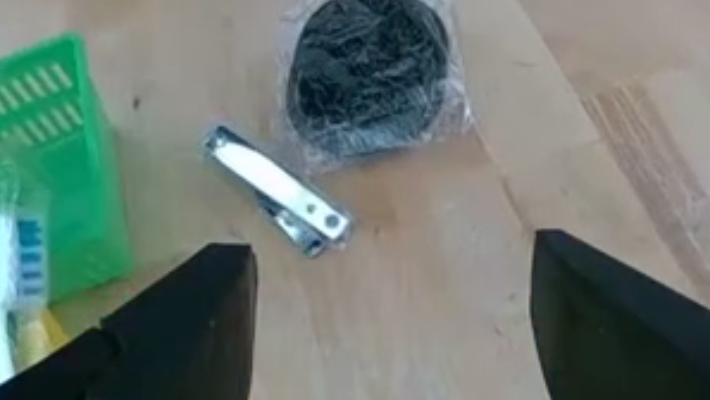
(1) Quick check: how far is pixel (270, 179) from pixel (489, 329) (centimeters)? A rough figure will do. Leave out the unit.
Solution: 11
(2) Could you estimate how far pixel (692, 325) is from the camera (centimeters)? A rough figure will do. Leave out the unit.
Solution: 8
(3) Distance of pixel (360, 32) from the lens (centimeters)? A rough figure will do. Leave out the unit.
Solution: 38
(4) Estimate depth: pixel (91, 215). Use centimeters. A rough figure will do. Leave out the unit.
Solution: 30
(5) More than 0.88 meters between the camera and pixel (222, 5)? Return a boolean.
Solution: False
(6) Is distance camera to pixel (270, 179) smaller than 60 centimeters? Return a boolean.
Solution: True
